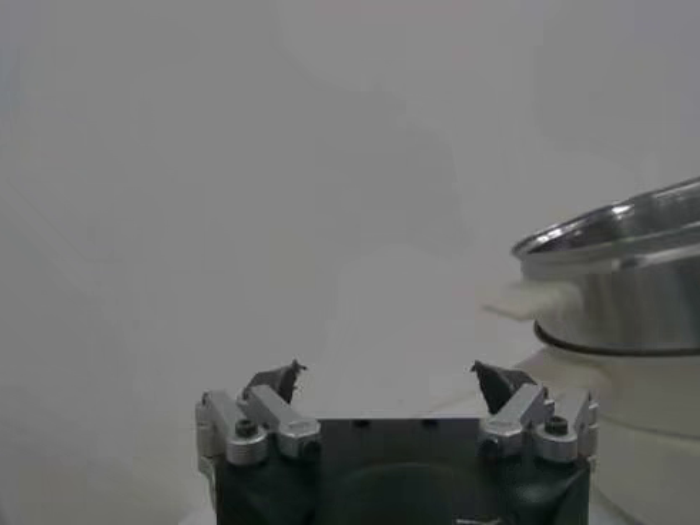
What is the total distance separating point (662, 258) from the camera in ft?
0.859

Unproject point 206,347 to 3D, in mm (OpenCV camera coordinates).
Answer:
(-164, 97, 540)

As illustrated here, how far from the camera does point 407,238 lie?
58.7 centimetres

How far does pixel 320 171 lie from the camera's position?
555mm

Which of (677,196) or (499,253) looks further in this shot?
(499,253)

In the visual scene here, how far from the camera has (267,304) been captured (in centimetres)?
55.4

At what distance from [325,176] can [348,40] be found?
15.9cm

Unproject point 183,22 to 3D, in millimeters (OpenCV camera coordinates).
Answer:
(-179, -257, 509)

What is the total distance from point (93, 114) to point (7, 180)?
0.109 metres

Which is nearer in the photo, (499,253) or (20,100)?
(20,100)

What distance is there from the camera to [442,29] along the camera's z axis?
0.579 metres

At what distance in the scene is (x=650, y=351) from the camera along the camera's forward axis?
27.6 cm

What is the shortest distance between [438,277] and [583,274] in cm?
30.6

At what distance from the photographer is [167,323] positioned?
529 mm

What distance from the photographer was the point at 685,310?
0.260 meters

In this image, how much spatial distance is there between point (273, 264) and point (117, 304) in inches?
6.83

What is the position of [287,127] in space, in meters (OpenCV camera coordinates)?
(-0.071, -0.154, 0.543)

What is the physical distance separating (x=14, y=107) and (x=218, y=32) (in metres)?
0.222

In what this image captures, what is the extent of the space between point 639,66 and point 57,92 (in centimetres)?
82.5

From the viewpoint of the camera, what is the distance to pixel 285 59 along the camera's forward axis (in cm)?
53.6
